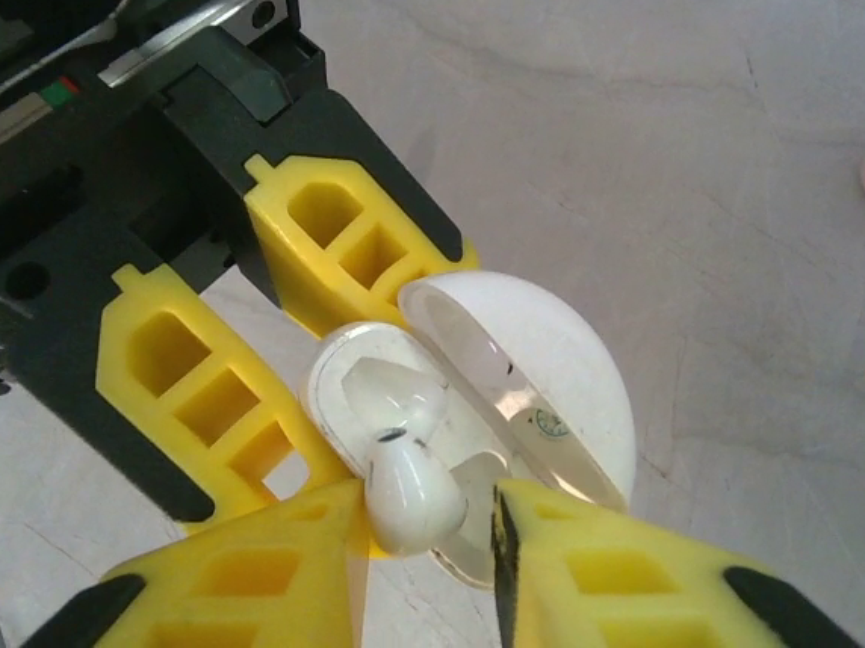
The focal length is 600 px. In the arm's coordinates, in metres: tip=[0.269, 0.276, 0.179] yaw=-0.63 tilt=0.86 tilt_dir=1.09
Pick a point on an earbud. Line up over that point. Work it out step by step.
Earbud: pixel (416, 503)
Spot straight below the gripper: (430, 511)
Error right in the image ≈ 0.001 m
Error up in the image ≈ 0.001 m
Image right, in the arm's axes = (cos(yaw), sin(yaw)) = (cos(-0.63), sin(-0.63)) = (0.808, -0.589)
Image up, in the arm's axes = (-sin(yaw), cos(yaw)) = (0.589, 0.808)
Move = error right · image right + error up · image up = 0.001 · (0.808, -0.589) + 0.001 · (0.589, 0.808) = (0.001, 0.000) m
New position = tip + move = (0.269, 0.276) + (0.001, 0.000) = (0.270, 0.276) m
Distance to move = √(0.001² + 0.000²) = 0.001 m
Already lined up (within 0.02 m)? 0.001 < 0.02, so yes
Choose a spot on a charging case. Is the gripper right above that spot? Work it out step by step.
Charging case: pixel (537, 402)
Spot straight below the gripper: (430, 511)
Error right in the image ≈ 0.018 m
Error up in the image ≈ 0.014 m
Image right, in the arm's axes = (cos(yaw), sin(yaw)) = (cos(-0.63), sin(-0.63)) = (0.808, -0.589)
Image up, in the arm's axes = (-sin(yaw), cos(yaw)) = (0.589, 0.808)
Move = error right · image right + error up · image up = 0.018 · (0.808, -0.589) + 0.014 · (0.589, 0.808) = (0.023, 0.001) m
New position = tip + move = (0.269, 0.276) + (0.023, 0.001) = (0.292, 0.277) m
Distance to move = √(0.023² + 0.001²) = 0.023 m
Lined up (within 0.02 m)? 0.023 ≥ 0.02, so no
